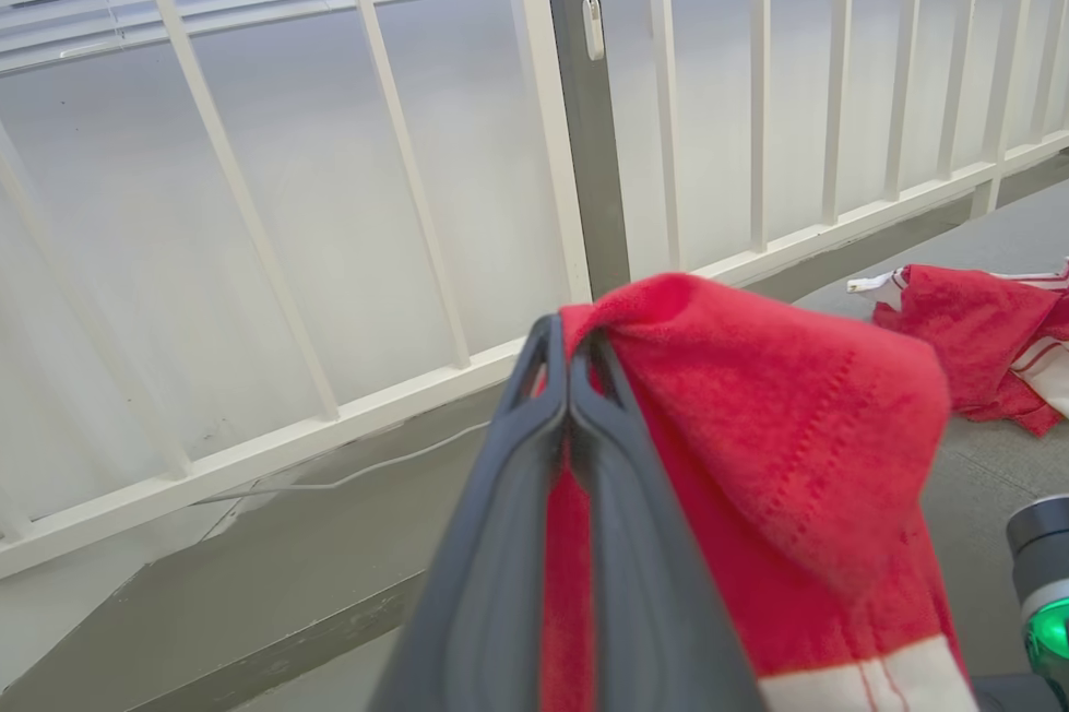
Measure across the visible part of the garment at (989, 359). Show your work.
Real size ≈ 12.5 cm
Edge pixels: (986, 273), (992, 420)
Apparent size = √((992 - 986)² + (420 - 273)²) = 147 px
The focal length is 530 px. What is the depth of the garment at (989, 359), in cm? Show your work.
Depth = focal length · real size / apparent size = 530 · 12.5 / 147 = 45.1 cm
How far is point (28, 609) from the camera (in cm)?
65.6
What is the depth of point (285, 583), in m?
0.732
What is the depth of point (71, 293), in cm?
57.3
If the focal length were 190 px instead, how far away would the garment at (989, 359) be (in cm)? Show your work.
Depth = focal length · real size / apparent size = 190 · 12.5 / 147 = 16.2 cm
